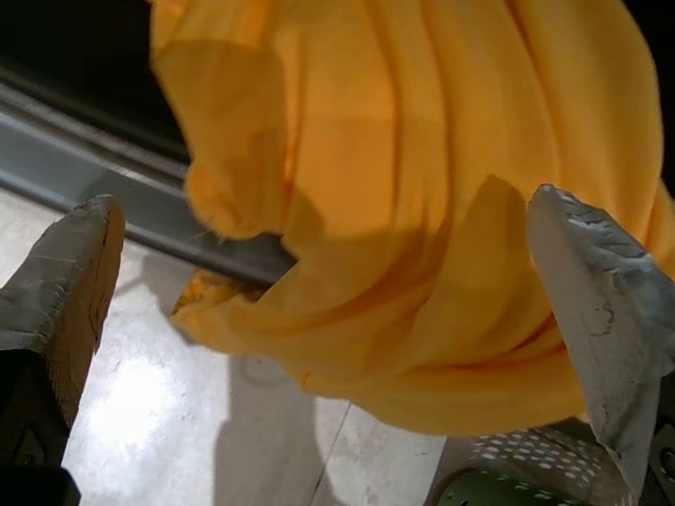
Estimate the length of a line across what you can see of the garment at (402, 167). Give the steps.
Real size ≈ 14.2 cm
Edge pixels: (187, 193), (662, 136)
Size in the image = sqrt((662 - 187)^2 + (193 - 136)^2) = 478 px
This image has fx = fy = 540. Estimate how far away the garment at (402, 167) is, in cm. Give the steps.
Depth = focal length * real size / size in the image = 540 * 14.2 / 478 = 16.0 cm
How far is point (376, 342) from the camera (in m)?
0.185
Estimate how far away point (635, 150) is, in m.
0.140
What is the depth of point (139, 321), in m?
0.556
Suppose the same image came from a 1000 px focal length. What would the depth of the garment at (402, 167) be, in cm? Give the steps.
Depth = focal length * real size / size in the image = 1000 * 14.2 / 478 = 29.7 cm
